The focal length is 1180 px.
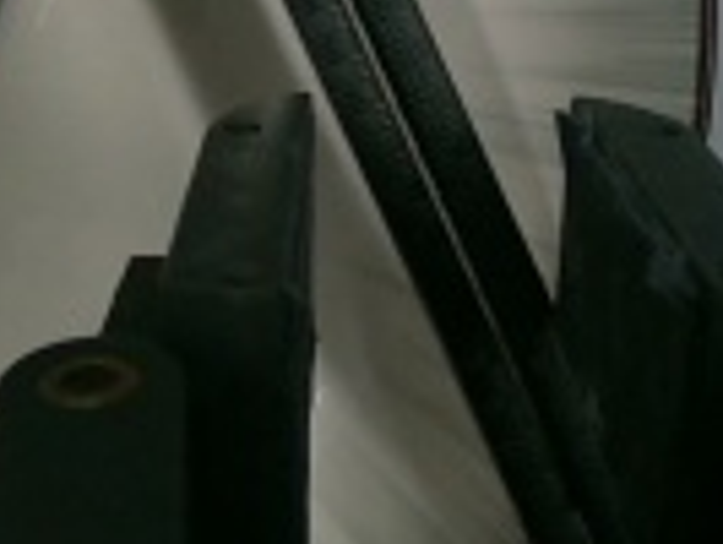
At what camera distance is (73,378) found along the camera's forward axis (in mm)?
69

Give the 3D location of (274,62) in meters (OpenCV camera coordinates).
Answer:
(-0.009, -0.020, 0.113)

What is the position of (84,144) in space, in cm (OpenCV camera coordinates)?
(-3.0, -1.4, 12.8)

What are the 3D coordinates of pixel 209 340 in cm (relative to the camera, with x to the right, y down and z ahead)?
(-0.9, 0.4, 7.3)

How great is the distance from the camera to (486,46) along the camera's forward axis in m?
0.12

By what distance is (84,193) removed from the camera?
0.423 feet

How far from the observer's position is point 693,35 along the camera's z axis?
11.7 cm

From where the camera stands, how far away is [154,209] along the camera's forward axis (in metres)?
0.12

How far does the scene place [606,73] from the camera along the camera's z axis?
120mm

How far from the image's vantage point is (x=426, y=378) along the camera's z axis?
116 millimetres

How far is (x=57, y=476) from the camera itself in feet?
0.20

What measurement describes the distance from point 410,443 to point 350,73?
0.04 metres

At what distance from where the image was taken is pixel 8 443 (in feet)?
0.21
